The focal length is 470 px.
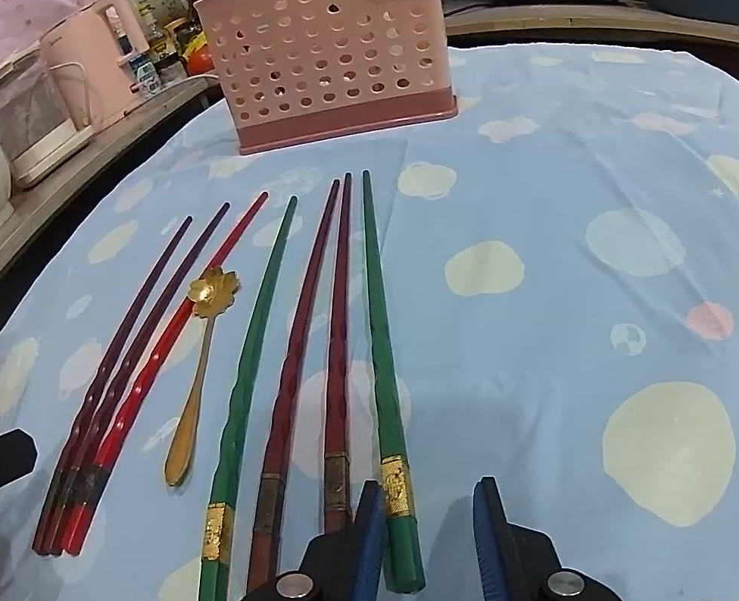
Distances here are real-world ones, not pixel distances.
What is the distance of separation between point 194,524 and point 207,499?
0.033ft

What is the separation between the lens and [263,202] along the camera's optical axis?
0.985 feet

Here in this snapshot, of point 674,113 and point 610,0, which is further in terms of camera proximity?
point 610,0

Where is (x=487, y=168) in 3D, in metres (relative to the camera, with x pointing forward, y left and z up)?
(0.258, -0.065, 0.078)

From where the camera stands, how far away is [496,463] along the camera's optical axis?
0.417ft

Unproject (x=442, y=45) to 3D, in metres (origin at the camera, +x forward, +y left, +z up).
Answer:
(0.316, -0.048, 0.195)

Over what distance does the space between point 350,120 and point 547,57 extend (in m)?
0.261

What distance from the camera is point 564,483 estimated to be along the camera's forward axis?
116mm

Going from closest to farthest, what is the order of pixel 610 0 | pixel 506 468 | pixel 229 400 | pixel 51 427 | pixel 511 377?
pixel 506 468
pixel 511 377
pixel 229 400
pixel 51 427
pixel 610 0

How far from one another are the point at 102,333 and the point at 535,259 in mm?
238

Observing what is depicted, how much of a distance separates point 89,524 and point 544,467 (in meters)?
0.172

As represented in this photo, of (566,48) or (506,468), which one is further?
(566,48)

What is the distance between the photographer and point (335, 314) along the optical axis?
19.4cm

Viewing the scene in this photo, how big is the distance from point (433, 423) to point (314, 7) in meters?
0.306

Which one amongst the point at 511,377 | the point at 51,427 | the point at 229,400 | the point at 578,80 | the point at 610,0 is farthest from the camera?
the point at 610,0

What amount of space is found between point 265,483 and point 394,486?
0.141 feet

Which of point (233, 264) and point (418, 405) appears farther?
point (233, 264)

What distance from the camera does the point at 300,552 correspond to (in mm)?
121

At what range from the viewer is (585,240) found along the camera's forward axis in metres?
0.191

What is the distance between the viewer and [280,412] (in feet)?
0.526

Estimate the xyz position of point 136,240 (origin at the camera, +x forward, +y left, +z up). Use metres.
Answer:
(0.329, 0.179, 0.052)

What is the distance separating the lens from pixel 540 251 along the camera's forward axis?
0.633 ft

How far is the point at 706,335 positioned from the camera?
137mm
